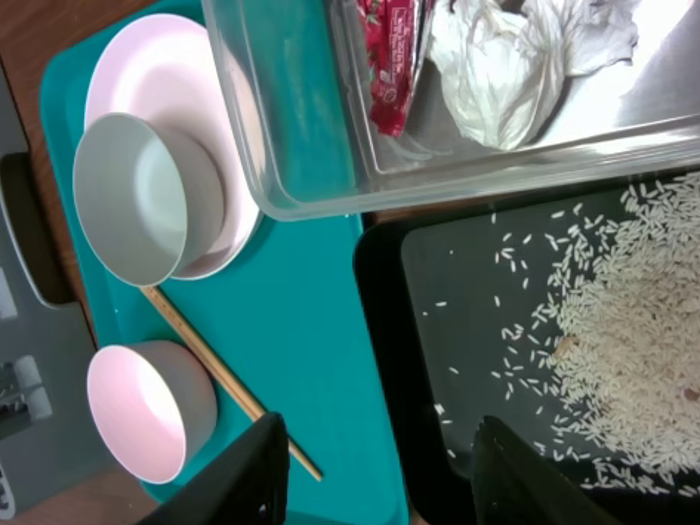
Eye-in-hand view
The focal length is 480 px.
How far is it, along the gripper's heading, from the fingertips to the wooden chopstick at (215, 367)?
0.247 m
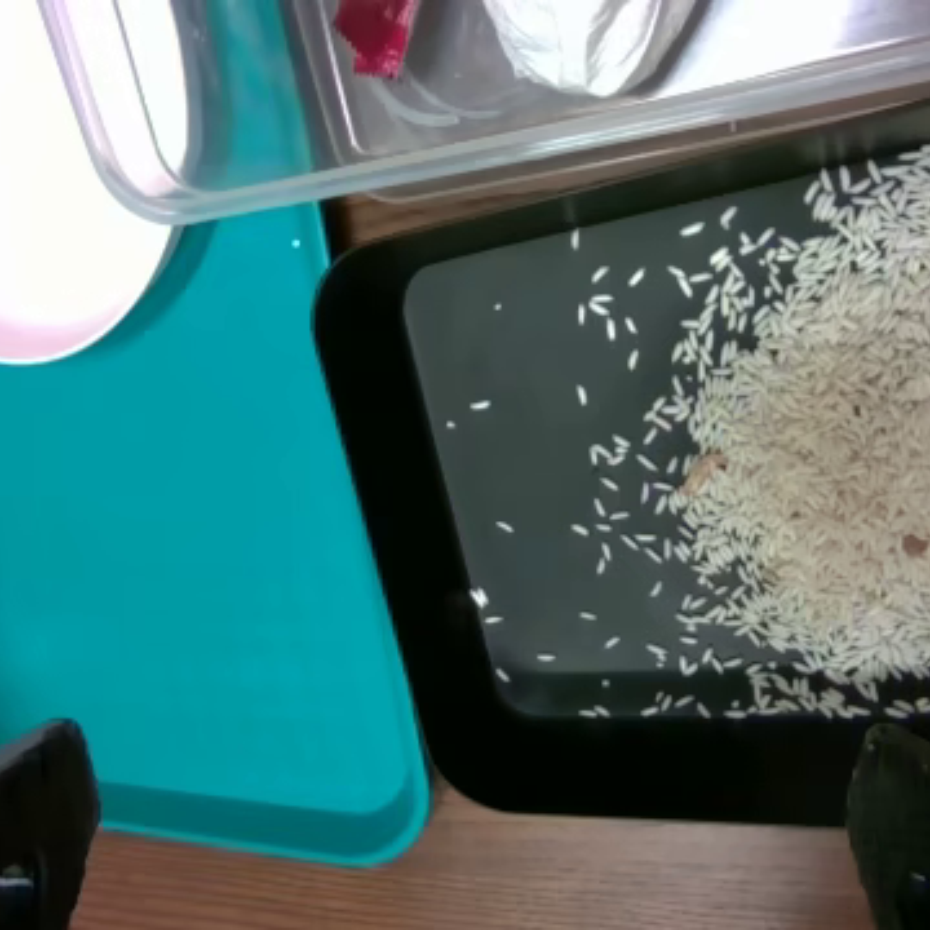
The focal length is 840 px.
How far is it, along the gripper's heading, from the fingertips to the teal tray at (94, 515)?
0.241 m
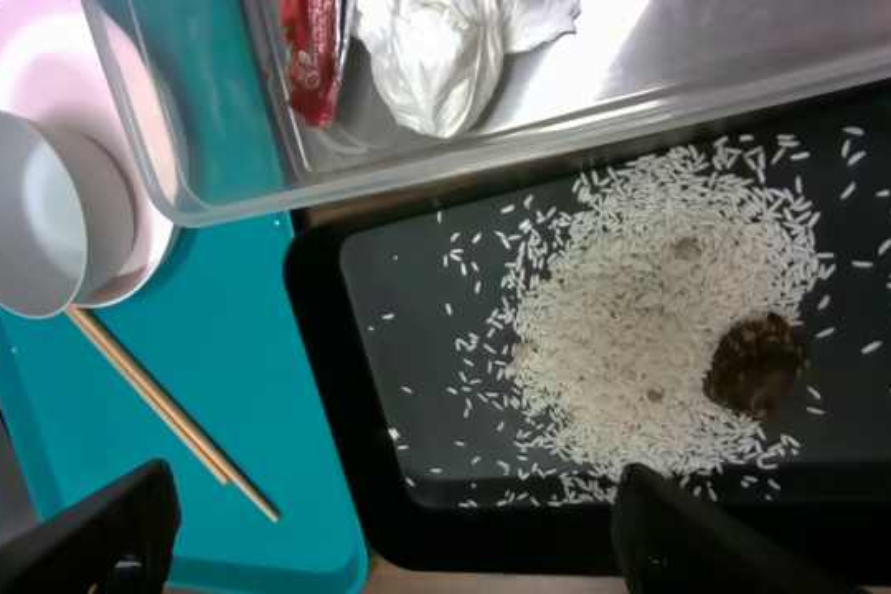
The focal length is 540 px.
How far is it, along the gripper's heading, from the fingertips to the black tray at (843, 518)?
0.098 m
